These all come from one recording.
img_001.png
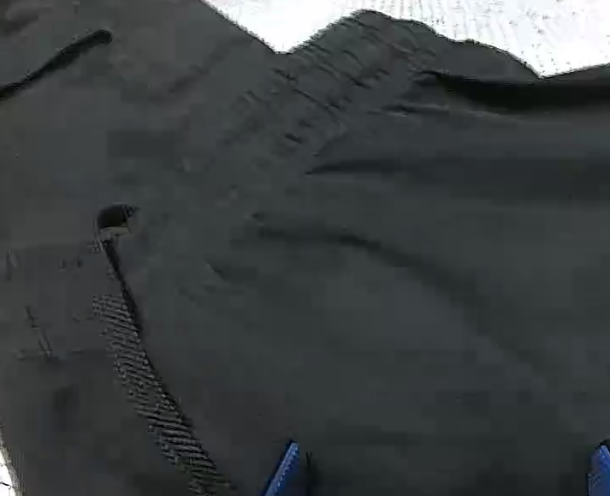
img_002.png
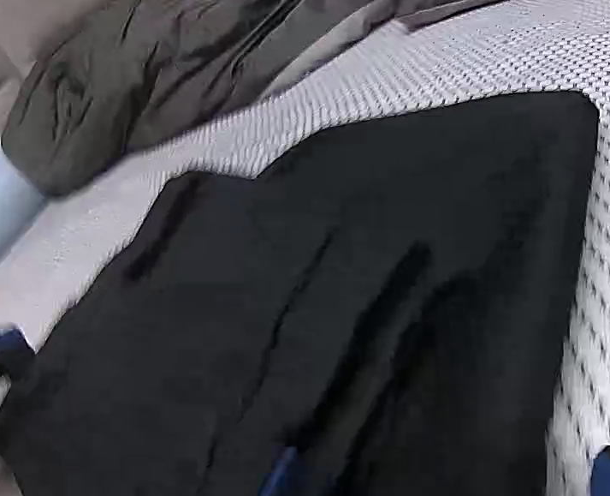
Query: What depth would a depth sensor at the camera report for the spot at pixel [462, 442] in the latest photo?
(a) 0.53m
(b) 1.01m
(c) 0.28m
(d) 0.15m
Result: (d) 0.15m
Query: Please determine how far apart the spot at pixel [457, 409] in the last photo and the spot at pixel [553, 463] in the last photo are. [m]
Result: 0.04m
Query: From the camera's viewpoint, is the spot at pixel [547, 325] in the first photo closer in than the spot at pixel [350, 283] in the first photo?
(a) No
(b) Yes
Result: (b) Yes
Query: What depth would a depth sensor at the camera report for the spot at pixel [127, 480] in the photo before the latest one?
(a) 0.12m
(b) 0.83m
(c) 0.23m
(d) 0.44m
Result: (a) 0.12m
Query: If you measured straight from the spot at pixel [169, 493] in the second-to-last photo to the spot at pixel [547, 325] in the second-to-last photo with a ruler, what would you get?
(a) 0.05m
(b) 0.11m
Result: (b) 0.11m
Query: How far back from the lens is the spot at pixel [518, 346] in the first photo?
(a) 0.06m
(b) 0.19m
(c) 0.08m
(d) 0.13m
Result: (d) 0.13m
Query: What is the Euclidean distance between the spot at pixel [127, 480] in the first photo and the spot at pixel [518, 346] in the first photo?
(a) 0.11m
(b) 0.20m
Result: (a) 0.11m
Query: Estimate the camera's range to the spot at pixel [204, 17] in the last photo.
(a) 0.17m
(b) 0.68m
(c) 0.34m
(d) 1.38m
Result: (b) 0.68m
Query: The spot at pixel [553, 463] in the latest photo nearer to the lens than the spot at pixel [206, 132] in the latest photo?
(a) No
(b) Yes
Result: (b) Yes
